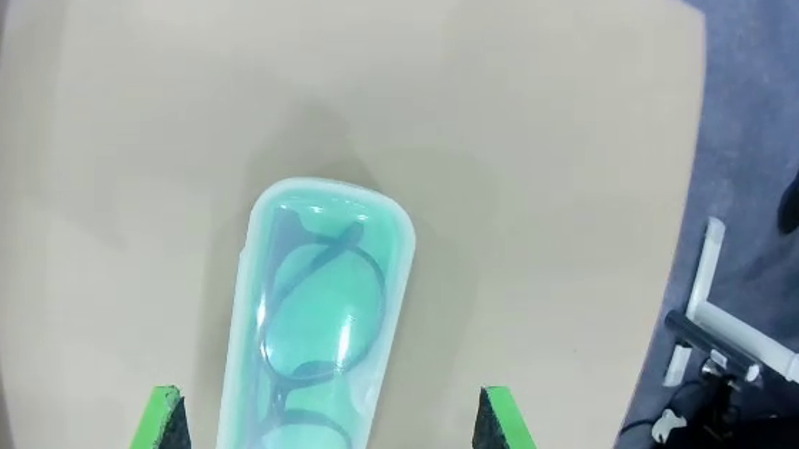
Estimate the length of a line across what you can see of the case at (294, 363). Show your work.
Physical span: about 6.3 cm
Opposite edges: (228, 347), (381, 384)
Apparent span = sqrt((381 - 228)^2 + (384 - 347)^2) = 157 px
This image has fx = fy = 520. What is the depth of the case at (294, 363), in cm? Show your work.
Distance from the camera = focal length * physical span / apparent span = 520 * 6.3 / 157 = 20.9 cm
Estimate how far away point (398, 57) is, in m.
0.192
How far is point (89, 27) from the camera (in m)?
0.173
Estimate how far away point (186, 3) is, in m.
0.177
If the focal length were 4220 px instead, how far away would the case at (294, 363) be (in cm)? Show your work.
Distance from the camera = focal length * physical span / apparent span = 4220 * 6.3 / 157 = 169.3 cm
